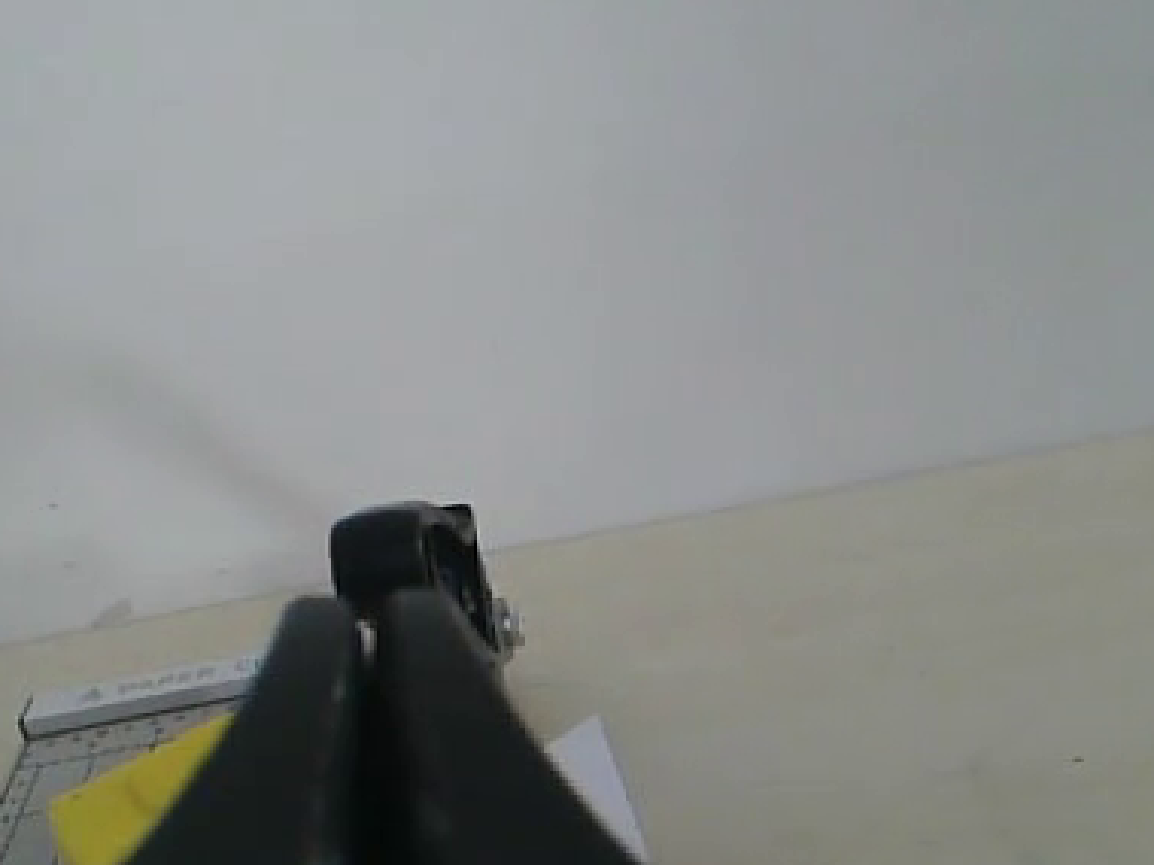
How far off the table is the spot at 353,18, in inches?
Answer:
10.2 in
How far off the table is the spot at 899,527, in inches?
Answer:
0.0 in
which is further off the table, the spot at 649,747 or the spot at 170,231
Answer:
The spot at 170,231
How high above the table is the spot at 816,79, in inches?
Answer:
7.5 in
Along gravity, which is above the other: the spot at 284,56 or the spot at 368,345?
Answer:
The spot at 284,56
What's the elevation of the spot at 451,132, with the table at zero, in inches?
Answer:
8.0 in
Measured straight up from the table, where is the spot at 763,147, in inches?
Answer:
6.5 in
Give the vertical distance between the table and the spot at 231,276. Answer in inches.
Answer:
6.3 in
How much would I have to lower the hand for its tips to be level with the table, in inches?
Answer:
10.1 in
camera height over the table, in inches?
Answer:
12.6 in
